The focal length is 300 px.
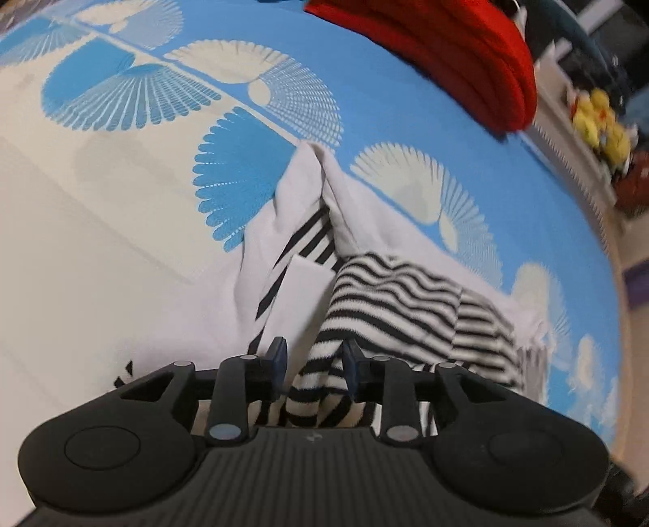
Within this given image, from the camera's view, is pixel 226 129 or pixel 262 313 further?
pixel 226 129

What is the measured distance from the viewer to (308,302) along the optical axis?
234mm

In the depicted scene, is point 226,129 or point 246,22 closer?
point 226,129

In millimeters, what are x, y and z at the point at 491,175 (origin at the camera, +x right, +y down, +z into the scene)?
(340, -187, 495)

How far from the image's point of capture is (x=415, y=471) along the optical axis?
47 mm

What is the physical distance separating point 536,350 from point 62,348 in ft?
1.85

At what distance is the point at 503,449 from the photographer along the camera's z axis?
0.155ft

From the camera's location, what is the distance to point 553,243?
53.1cm

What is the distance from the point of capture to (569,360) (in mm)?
423

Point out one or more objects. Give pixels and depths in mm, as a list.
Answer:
- folded red blanket [458, 56]: 461 mm
- small black-and-white striped garment [405, 300]: 243 mm

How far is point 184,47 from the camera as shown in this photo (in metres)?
0.31

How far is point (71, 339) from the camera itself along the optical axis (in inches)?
6.77

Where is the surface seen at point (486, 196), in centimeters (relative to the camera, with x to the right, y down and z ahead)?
(29.6, -13.0, 45.5)

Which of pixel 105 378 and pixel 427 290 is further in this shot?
pixel 427 290

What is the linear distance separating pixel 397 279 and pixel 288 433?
0.21m

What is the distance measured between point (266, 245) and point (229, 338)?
79mm

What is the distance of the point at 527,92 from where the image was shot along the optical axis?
45.1 cm

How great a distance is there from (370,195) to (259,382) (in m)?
0.22
